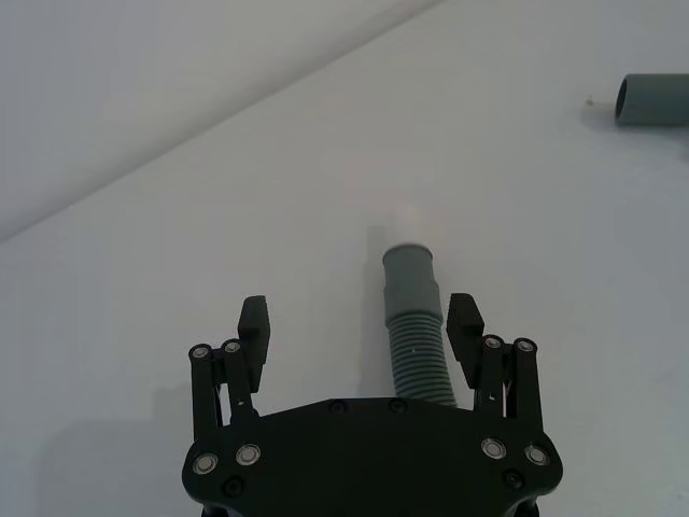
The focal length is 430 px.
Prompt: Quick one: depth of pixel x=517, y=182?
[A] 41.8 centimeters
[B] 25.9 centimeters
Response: B

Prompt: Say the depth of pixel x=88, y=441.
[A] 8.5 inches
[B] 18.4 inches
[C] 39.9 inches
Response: A

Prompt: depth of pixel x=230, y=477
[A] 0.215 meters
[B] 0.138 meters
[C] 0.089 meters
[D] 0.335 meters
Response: C

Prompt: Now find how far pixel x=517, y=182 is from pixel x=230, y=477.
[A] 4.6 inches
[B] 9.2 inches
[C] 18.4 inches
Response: B

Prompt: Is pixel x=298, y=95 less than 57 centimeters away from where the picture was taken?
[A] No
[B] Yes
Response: B

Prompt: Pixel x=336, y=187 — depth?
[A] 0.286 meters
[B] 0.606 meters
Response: A

